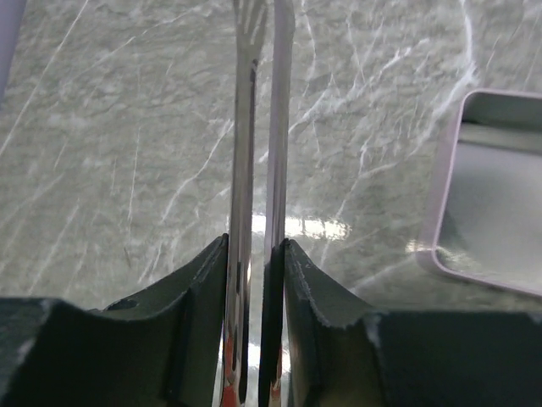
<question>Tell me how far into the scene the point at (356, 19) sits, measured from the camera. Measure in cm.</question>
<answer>28.5</answer>
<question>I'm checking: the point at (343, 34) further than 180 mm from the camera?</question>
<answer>Yes</answer>
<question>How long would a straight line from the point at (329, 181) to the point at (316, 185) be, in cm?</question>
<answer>1.1</answer>
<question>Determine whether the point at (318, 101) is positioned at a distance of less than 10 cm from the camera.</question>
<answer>No</answer>
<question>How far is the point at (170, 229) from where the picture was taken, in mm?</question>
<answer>292</answer>
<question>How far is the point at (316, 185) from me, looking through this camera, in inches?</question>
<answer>10.6</answer>
